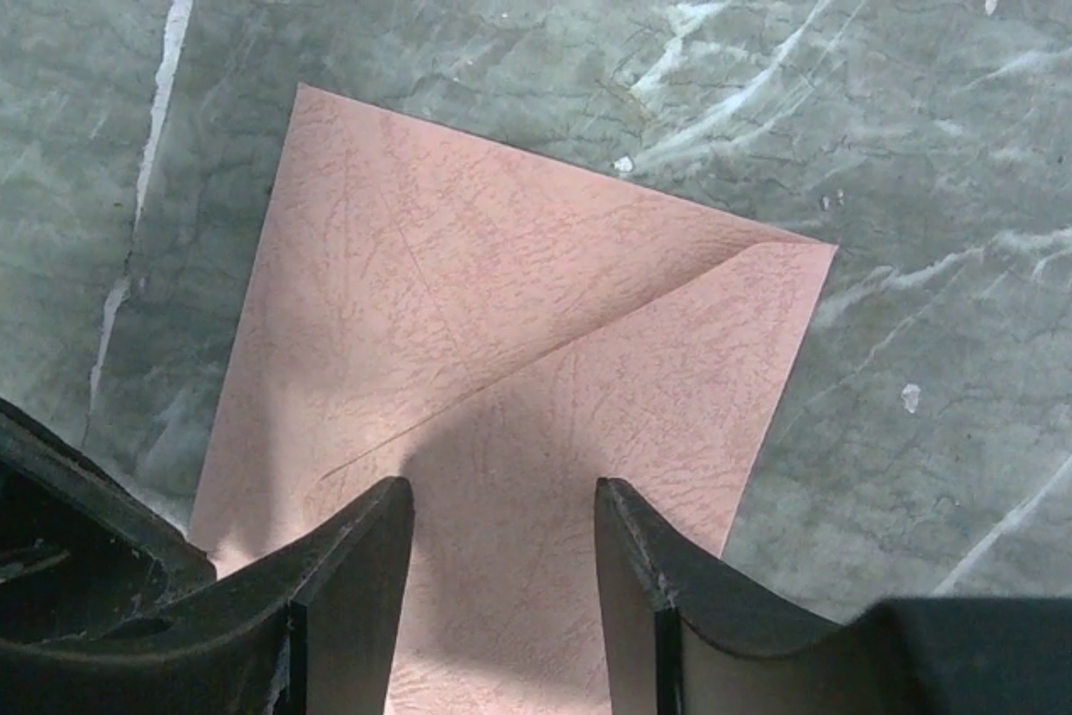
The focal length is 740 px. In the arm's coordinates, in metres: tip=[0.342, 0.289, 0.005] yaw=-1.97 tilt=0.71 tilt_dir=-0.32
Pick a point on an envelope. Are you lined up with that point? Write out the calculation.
Envelope: pixel (513, 322)
Going straight down, the gripper lands at: (505, 489)
Offset right in the picture: about 0.001 m
Offset up in the picture: about 0.035 m
Picture right, in the arm's axes = (cos(yaw), sin(yaw)) = (cos(-1.97), sin(-1.97)) = (-0.389, -0.921)
Picture up, in the arm's axes = (-sin(yaw), cos(yaw)) = (0.921, -0.389)
Move = offset right * picture right + offset up * picture up = 0.001 * (-0.389, -0.921) + 0.035 * (0.921, -0.389) = (0.032, -0.015) m
Target = tip + move = (0.342, 0.289) + (0.032, -0.015) = (0.374, 0.274) m
Distance to move = sqrt(0.032^2 + (-0.015)^2) = 0.035 m
Lined up (within 0.02 m)? 0.035 >= 0.02, so no
